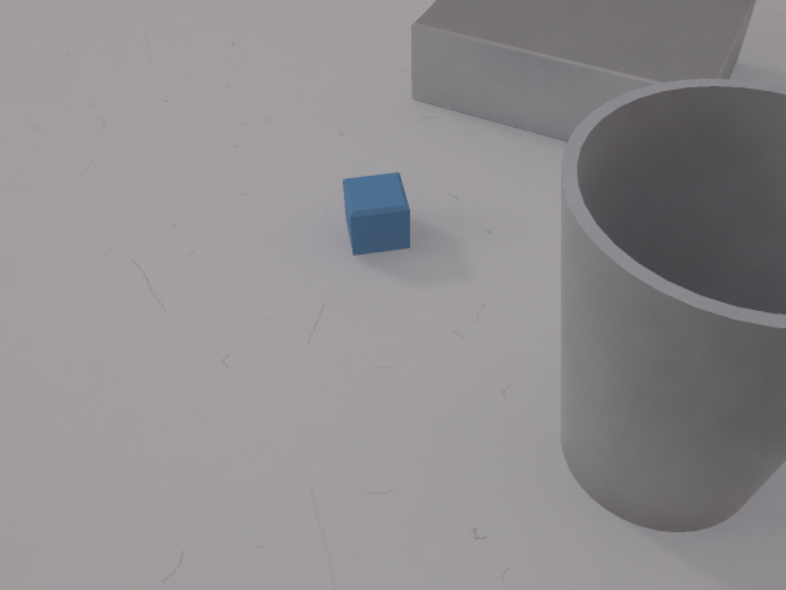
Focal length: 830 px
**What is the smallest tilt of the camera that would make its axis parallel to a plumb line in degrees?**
approximately 43°

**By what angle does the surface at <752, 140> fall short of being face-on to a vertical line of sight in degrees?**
approximately 83°

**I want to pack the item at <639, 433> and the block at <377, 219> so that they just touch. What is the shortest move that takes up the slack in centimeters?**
approximately 7.1 centimetres

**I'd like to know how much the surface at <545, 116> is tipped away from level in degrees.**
approximately 90°

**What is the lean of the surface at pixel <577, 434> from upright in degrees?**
approximately 7°

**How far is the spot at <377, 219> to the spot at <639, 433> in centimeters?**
approximately 11.7 centimetres

